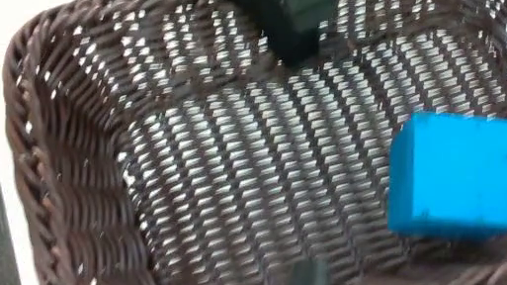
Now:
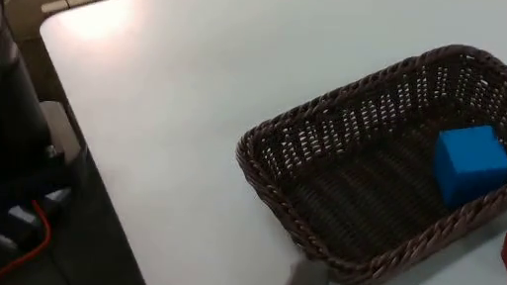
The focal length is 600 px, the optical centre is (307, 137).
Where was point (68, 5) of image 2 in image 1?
out of view
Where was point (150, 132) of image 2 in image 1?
hidden
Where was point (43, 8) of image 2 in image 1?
out of view
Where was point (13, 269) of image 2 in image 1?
out of view
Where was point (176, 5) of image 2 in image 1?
out of view
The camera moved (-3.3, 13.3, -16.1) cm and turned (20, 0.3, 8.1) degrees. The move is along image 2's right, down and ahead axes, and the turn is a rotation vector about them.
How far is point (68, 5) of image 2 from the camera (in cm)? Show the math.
In image 1: out of view, so can't triangulate
Depth by eye ~ 221.8 cm
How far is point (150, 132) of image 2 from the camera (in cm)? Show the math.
In image 1: hidden, so can't triangulate
Depth by eye ~ 64.9 cm
